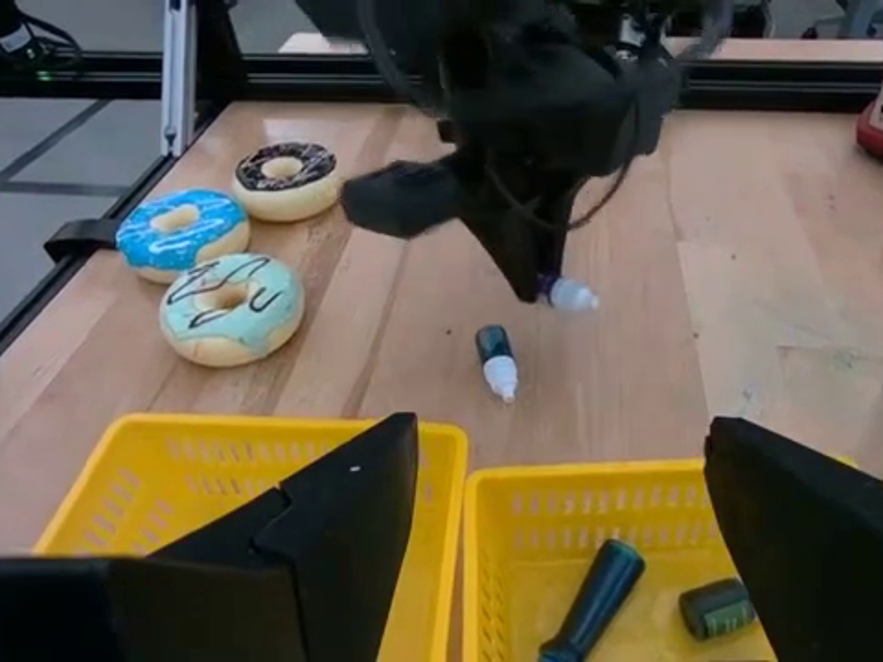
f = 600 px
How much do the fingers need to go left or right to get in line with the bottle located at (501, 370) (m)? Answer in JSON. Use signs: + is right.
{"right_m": -0.01}
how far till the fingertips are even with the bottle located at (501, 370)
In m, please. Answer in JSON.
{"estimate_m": 0.20}
